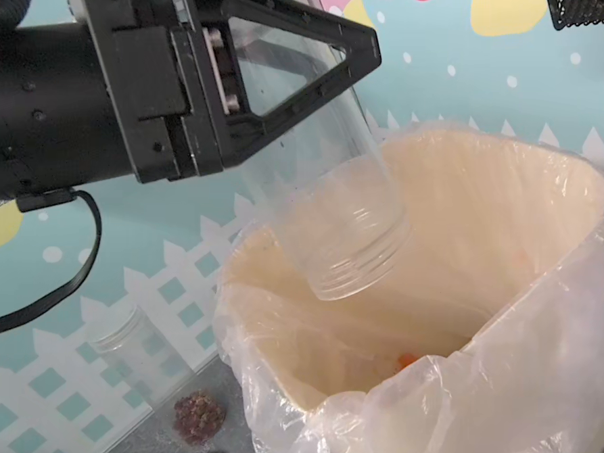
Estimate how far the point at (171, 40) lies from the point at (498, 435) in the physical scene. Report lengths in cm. 18.2
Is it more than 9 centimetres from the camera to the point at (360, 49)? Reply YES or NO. YES.
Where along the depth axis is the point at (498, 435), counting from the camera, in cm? 16.5
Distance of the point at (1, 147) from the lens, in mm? 193
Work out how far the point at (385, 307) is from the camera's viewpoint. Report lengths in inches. 14.4
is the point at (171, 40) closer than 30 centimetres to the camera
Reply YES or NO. YES.
